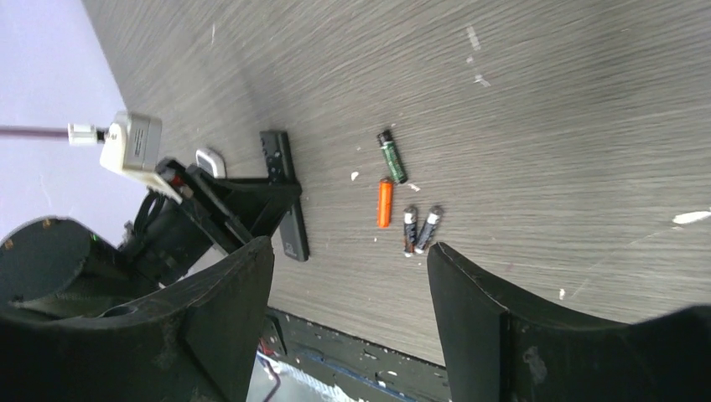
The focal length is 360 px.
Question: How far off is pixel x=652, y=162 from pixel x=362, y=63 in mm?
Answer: 194 mm.

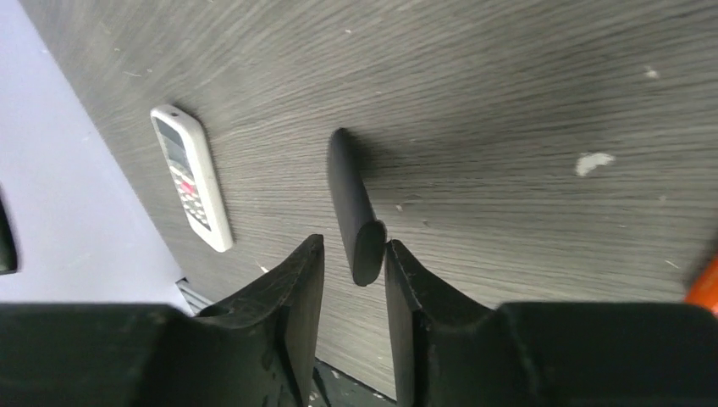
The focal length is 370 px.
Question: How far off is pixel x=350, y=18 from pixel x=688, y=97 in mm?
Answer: 107 mm.

